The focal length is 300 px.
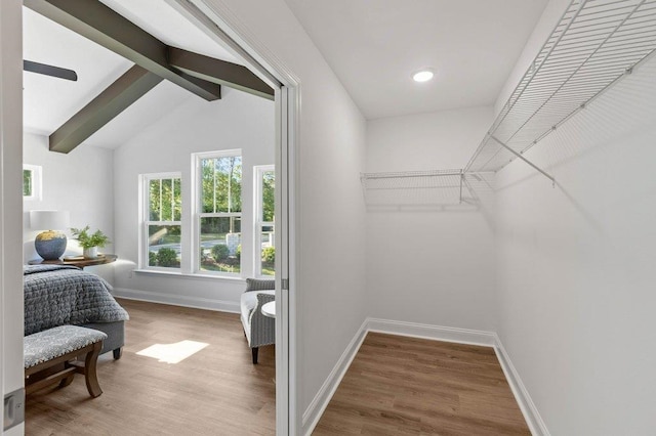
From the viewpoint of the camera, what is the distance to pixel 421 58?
6.92 feet

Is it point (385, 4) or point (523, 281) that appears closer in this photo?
point (385, 4)

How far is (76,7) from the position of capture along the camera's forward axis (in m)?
2.24

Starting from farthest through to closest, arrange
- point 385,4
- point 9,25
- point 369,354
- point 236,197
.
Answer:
point 236,197, point 369,354, point 385,4, point 9,25

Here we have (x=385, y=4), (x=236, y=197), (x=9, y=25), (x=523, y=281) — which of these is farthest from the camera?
(x=236, y=197)

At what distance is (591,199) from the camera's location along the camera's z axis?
1.22 m

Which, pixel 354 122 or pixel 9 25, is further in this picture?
pixel 354 122

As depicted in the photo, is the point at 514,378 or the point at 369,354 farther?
the point at 369,354

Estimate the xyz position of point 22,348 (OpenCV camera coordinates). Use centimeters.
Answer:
(-64, 27, 62)

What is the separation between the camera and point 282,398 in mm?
1626

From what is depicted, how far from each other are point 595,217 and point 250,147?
363 centimetres

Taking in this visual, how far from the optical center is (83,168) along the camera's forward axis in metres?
4.53

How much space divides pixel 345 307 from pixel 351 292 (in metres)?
0.19

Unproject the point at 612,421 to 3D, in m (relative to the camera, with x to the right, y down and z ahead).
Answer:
(1.03, 0.74, 1.07)

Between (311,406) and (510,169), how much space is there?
232cm

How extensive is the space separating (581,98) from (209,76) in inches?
116

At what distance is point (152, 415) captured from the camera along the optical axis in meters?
2.00

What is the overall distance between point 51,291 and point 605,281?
11.5 feet

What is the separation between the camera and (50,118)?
12.7ft

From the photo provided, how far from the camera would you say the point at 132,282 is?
4.76 m

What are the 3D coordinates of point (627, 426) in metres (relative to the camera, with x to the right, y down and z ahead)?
(1.00, 0.70, 0.99)

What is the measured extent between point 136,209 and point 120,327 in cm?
262

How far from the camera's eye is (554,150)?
1589 millimetres
